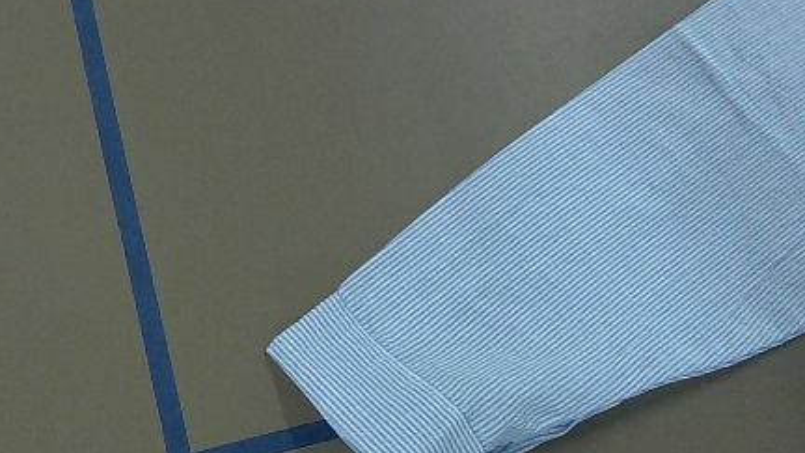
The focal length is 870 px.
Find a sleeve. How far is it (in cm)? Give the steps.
Pixel: (744, 187)
Opposite edges: (596, 82), (760, 351)
Size in pixels = sqrt((760 - 596)**2 + (351 - 82)**2) = 315 px
Physical size ~ 16.0 cm
Depth = focal length * physical size / size in pixels = 870 * 16.0 / 315 = 44.2 cm
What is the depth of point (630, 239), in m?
0.434
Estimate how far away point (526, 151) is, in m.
0.436
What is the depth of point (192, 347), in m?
0.393
